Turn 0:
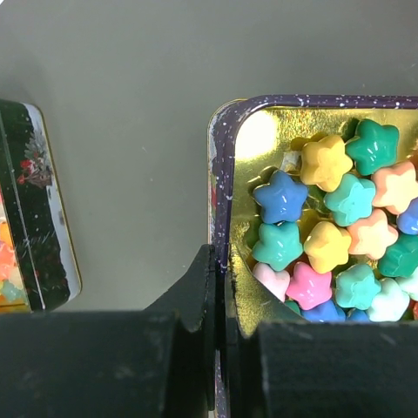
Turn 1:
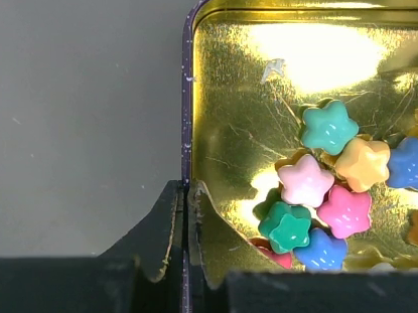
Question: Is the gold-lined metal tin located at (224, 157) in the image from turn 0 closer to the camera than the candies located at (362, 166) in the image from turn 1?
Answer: Yes.

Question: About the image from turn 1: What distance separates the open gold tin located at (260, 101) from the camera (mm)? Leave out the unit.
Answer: 175

